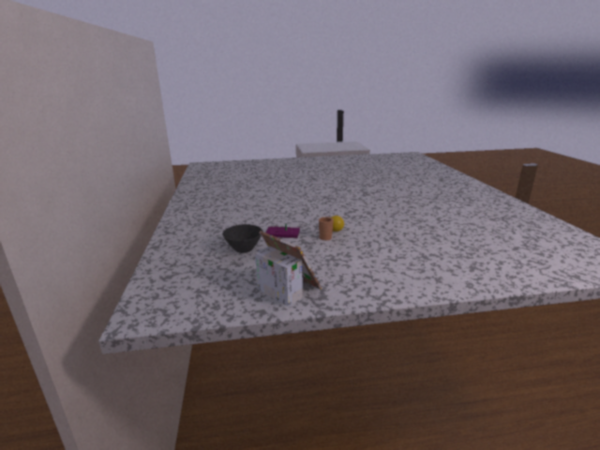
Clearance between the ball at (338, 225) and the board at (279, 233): 72 millimeters
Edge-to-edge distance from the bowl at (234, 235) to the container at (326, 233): 138 millimeters
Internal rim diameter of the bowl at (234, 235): 88 millimeters
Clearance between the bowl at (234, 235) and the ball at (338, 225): 176 millimeters
